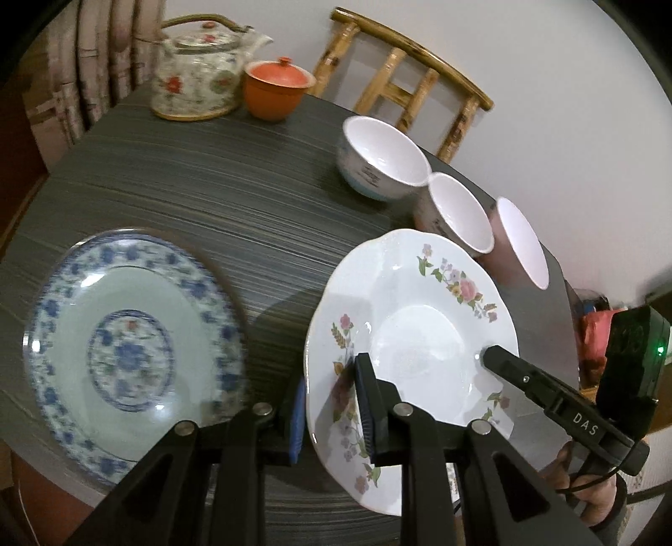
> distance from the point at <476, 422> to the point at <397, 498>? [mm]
Around 79 mm, point to point.
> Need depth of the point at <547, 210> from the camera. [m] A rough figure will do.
The camera is 0.62 m from the point at <547, 210>.
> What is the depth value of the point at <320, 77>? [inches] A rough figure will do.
I'd estimate 15 in.
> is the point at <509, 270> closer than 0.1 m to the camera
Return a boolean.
False
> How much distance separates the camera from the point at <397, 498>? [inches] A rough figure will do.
It's roughly 4 in from the lens.
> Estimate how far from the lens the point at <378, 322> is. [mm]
The camera is 145 mm from the point at <378, 322>.
